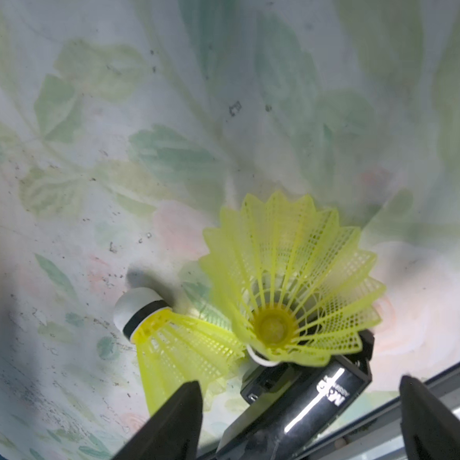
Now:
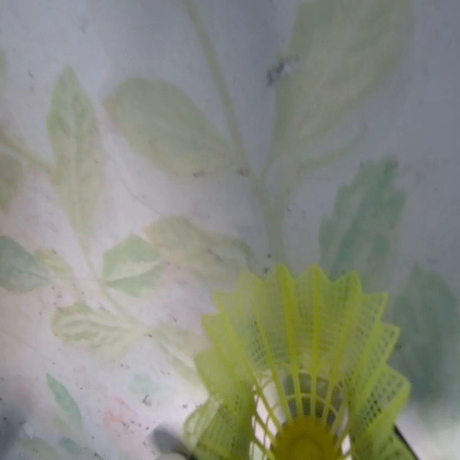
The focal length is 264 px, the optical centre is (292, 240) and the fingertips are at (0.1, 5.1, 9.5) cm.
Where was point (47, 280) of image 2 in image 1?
[2, 154]
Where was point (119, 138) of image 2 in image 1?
out of view
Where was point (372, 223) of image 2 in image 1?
out of view
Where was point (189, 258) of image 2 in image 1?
[96, 82]
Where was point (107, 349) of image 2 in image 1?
[68, 207]
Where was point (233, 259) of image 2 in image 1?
[128, 68]
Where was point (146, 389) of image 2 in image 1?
[108, 237]
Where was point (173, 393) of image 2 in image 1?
[128, 232]
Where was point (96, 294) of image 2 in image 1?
[42, 153]
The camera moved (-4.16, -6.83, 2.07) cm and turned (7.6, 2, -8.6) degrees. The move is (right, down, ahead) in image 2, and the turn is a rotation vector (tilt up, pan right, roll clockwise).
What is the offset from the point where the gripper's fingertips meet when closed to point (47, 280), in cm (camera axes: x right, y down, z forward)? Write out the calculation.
Match in image 1: (2, 154)
Lens distortion: small
With the camera's turn undone = (2, 154) rotated by (-7.6, -2, 8.6) degrees = (8, 147)
Parallax in y = 147 - 280 = -133 px
Pixels from centre = 147 - 240 = -93 px
Depth = (focal length * move down - pixels from centre * move ahead) / parallax = (264 * (-6.83) - (-93) * 2.07) / (-133) = (-1803.12 - (-192.51)) / (-133) = -1610.61 / (-133) = 12.1 cm
Right of the camera: about -11.3 cm
Down from the camera: about 1.7 cm
From the fingertips = (right, down, depth) - fingertips = (-11.3, 1.7, 12.1) - (0.1, 5.1, 9.5) = (-11.4, -3.4, 2.6) cm
Between the fingers? no
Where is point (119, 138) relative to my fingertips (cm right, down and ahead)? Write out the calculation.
Match in image 1: out of view, so can't triangulate
Estimated depth: about 9.4 cm
Right of the camera: about -6.2 cm
Down from the camera: about -3.4 cm
From the fingertips = (right, down, depth) - fingertips = (-6.2, -3.4, 9.4) - (0.1, 5.1, 9.5) = (-6.3, -8.5, -0.1) cm
Between the fingers? no
